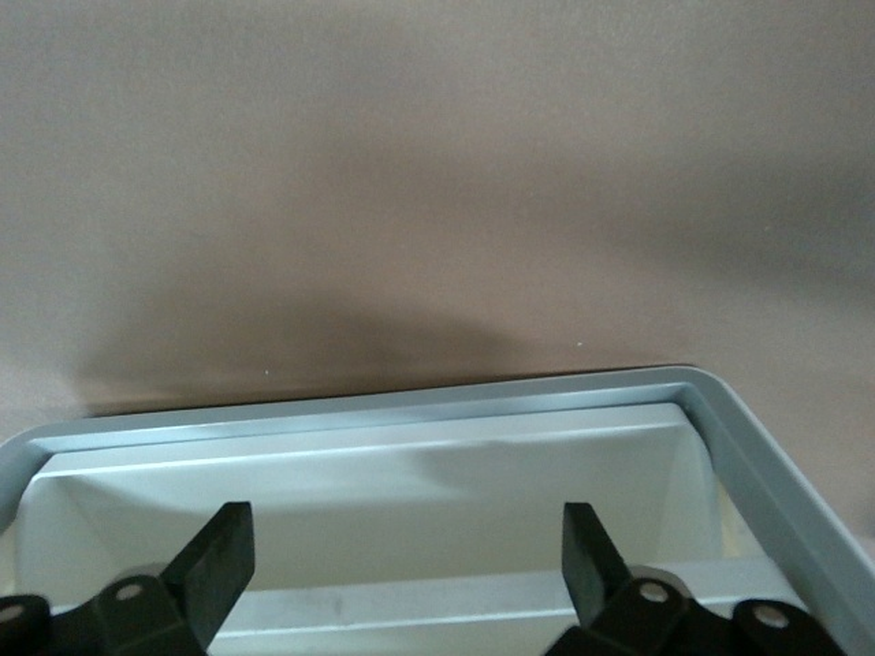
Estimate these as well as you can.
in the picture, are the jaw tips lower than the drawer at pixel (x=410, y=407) Yes.
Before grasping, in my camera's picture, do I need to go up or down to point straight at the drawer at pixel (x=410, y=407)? Go up.
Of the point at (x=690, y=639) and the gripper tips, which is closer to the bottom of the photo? The point at (x=690, y=639) is nearer the bottom of the photo than the gripper tips.
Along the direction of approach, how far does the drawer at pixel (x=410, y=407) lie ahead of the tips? 0.039 metres or so.
